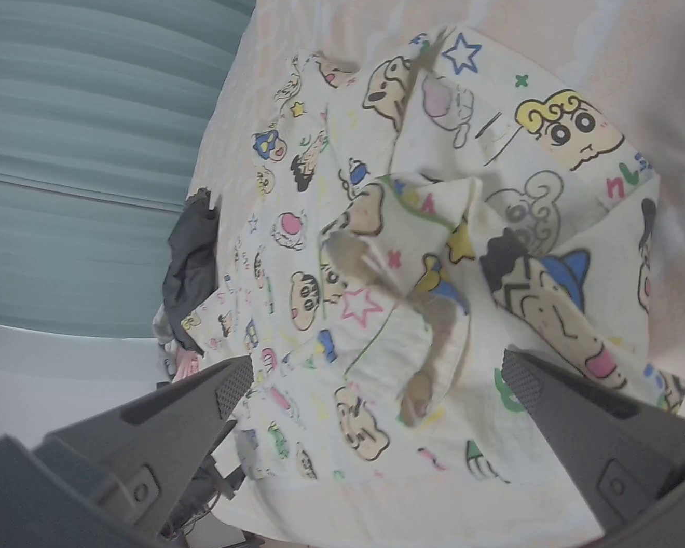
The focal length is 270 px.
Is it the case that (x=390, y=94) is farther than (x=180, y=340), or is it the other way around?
(x=180, y=340)

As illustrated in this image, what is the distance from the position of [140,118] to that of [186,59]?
401 mm

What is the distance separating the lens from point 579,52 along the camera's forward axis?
0.218ft

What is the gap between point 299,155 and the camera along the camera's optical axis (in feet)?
0.871

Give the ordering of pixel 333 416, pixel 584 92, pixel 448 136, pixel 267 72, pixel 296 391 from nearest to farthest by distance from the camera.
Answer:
pixel 584 92 → pixel 448 136 → pixel 333 416 → pixel 296 391 → pixel 267 72

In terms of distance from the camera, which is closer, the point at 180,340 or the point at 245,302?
the point at 245,302

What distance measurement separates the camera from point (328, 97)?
173 mm

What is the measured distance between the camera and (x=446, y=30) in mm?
110

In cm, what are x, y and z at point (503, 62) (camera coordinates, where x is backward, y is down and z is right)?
(-9.4, -10.5, 8.1)

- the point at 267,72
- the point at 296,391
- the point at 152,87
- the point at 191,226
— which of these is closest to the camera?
the point at 296,391

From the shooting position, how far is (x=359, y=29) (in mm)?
177

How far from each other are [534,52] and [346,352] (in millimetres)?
192

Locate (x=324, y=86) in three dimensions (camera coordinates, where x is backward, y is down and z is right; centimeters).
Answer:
(-17.1, -13.9, -1.6)

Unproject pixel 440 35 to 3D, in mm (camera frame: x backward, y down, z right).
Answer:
(-112, -139, 56)

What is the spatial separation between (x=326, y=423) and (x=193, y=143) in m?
1.670

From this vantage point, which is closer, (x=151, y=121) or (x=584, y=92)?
(x=584, y=92)

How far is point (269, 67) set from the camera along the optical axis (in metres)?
0.373

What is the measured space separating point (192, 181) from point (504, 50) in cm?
141.8

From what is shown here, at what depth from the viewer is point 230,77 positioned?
32.15 inches

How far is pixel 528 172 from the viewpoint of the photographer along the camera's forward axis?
0.097m

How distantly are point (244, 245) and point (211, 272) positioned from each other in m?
0.217

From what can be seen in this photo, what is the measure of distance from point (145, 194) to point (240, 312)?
158.7 cm

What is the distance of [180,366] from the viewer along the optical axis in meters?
0.754
